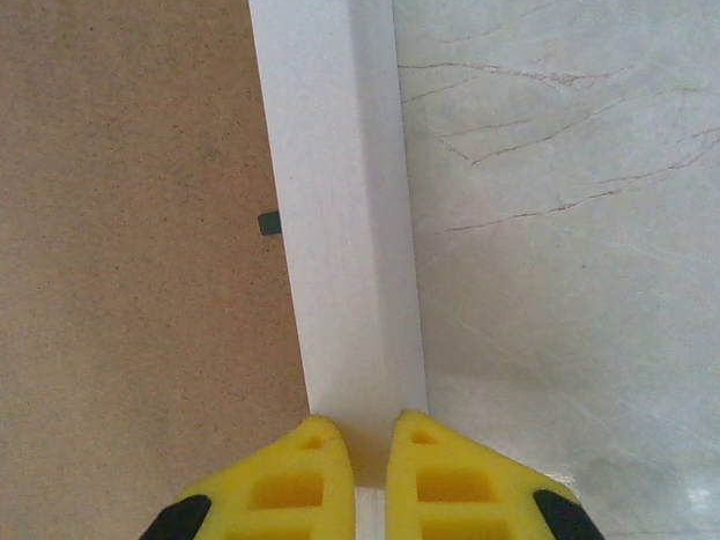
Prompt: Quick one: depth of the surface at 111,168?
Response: Around 13.0 centimetres.

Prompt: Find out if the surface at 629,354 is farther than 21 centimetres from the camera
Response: No.

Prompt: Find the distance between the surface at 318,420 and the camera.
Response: Around 8.9 centimetres.

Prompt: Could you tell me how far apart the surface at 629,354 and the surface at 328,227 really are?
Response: Around 6.6 centimetres.

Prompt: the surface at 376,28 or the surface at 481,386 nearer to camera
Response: The surface at 376,28.

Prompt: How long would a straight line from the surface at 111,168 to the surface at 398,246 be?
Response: Around 9.1 centimetres.

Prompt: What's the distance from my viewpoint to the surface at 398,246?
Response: Around 9.2 centimetres.

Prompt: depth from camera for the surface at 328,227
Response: Around 8.5 centimetres.

